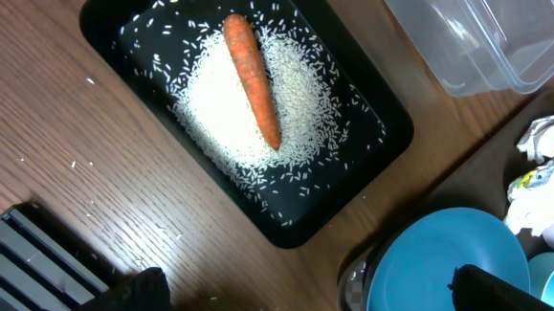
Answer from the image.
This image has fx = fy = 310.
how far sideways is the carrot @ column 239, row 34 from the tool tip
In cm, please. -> 6.2 centimetres to the left
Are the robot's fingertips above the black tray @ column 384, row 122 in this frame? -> no
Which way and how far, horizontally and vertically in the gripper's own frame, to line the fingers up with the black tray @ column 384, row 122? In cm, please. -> 8.3 centimetres to the right; 2.9 centimetres down
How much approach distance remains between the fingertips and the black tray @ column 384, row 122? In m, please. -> 0.261 metres
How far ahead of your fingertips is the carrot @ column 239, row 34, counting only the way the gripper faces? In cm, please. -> 23.6 centimetres
